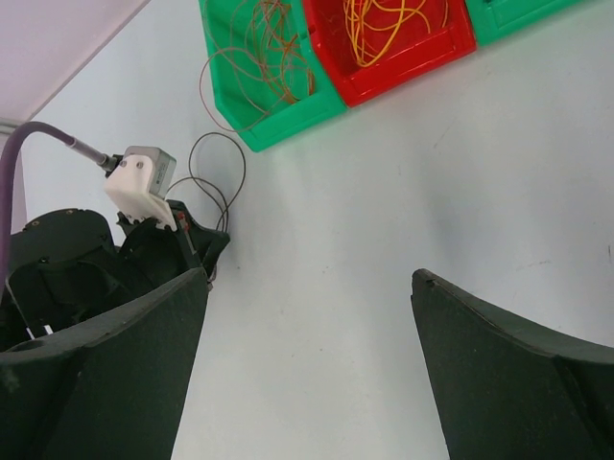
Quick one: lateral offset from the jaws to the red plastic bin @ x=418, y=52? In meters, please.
0.091 m right
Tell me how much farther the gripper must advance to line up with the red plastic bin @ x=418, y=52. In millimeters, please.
232 mm
